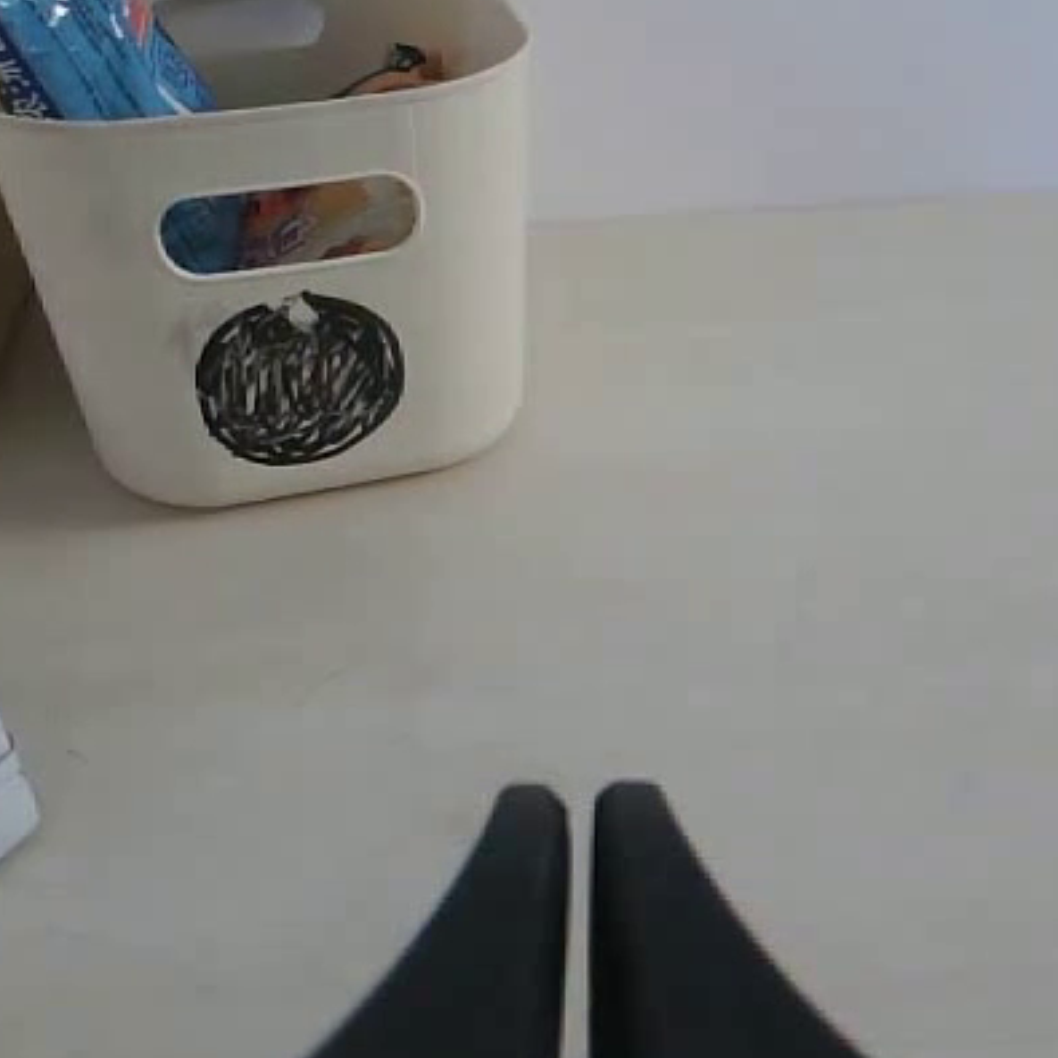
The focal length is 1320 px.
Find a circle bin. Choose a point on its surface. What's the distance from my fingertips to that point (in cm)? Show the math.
Where the fingertips would meet: pixel (592, 872), depth ≈ 12.0 cm
Circle bin: pixel (392, 376), depth ≈ 44.8 cm
Forward = object depth - fingertip depth = 44.8 - 12.0 = 32.8 cm
Right of the fingertips ≈ -6.9 cm
Down from the fingertips ≈ -8.1 cm
Total distance = √(forward² + right² + down²) = √(32.8² + (-6.9)² + (-8.1)²) = 34.5 cm
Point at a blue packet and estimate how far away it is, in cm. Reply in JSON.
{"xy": [62, 44], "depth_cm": 41.7}
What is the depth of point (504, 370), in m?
0.481
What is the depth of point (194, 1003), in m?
0.309
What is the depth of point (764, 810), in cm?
35.3
